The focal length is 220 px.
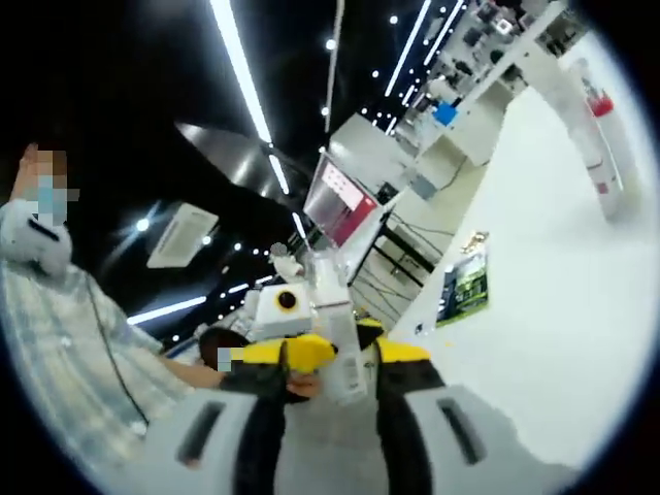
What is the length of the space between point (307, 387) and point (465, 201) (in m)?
2.740

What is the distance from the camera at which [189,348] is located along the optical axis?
14.906ft

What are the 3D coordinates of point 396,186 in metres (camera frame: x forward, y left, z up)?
(4.380, -1.420, 1.290)

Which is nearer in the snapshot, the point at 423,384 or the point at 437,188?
the point at 423,384

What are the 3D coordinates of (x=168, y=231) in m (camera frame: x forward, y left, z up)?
(1.980, 1.865, 0.168)

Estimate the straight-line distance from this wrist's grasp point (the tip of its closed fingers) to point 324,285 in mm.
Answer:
38

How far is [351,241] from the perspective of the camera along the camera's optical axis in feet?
2.322

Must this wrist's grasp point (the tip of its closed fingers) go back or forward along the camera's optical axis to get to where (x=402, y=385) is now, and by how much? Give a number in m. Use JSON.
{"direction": "back", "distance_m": 0.062}

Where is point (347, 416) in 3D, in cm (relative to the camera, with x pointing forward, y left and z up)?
(31.2, -3.1, -31.9)

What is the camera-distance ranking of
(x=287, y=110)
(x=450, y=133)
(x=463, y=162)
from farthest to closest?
(x=463, y=162) > (x=287, y=110) > (x=450, y=133)

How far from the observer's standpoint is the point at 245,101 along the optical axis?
67.71 inches

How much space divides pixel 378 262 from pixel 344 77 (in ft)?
11.651

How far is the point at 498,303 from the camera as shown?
233mm

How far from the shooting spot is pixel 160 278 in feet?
9.107

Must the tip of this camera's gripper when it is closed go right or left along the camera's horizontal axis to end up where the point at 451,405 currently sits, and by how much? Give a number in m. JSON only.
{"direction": "right", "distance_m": 0.028}

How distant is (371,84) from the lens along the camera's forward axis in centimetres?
395.7

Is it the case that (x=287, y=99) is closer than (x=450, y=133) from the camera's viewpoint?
No

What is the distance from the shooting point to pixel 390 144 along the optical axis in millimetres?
4316

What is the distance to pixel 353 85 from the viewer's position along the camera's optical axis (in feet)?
11.622

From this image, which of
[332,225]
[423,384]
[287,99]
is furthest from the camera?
[287,99]

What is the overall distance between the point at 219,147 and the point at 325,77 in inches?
130.22

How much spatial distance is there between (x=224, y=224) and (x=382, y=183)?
334.0 centimetres

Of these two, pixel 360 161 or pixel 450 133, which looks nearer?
pixel 450 133

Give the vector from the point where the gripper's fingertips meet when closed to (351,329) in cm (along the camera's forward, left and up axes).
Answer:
(1.4, -0.3, -0.2)

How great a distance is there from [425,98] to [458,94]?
1152mm

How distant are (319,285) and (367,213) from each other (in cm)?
50.1

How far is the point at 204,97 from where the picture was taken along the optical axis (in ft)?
4.953
